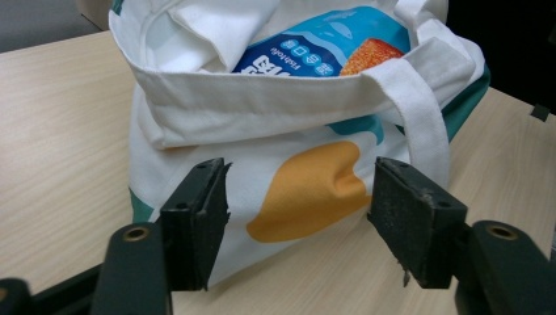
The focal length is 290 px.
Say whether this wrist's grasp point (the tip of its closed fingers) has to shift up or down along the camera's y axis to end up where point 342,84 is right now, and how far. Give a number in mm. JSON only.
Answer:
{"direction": "up", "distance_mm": 47}

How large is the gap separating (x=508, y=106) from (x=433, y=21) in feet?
1.03

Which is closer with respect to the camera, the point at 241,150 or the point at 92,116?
the point at 241,150

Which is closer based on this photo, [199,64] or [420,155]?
[420,155]

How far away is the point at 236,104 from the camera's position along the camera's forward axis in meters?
0.15

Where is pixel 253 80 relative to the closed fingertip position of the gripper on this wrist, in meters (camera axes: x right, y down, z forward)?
(-0.022, -0.047, 0.033)

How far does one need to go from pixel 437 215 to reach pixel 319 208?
4.09 inches

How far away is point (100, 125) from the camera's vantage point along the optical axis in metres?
0.29

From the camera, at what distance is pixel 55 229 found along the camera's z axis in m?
0.21

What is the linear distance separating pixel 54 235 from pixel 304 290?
191 mm

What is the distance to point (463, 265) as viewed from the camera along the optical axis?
67 mm

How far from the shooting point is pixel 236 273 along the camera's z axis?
0.691 feet

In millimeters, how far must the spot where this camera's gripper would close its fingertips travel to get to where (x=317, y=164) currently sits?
62

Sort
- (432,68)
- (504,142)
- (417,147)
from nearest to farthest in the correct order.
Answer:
(417,147) < (432,68) < (504,142)

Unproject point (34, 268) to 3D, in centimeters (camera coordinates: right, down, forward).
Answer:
(-16.7, 7.6, 19.3)

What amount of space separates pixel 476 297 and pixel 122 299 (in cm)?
7.3

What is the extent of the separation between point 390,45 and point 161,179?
23.5 cm

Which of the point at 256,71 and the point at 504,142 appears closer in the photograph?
the point at 256,71

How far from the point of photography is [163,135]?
16.6cm

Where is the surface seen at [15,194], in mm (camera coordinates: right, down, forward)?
(-212, 30, 228)

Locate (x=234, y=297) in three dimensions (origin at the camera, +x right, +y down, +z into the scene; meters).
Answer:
(-0.031, 0.098, 0.199)

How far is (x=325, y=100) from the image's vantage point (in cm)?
15.9

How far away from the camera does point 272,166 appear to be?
6.83 inches

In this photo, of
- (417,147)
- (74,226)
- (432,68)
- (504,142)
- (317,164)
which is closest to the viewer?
(417,147)

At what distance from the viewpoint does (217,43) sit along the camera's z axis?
24.1cm

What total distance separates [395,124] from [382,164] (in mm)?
127

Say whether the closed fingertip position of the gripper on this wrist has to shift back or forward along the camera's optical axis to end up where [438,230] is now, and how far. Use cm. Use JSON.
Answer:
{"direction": "back", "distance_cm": 4.3}
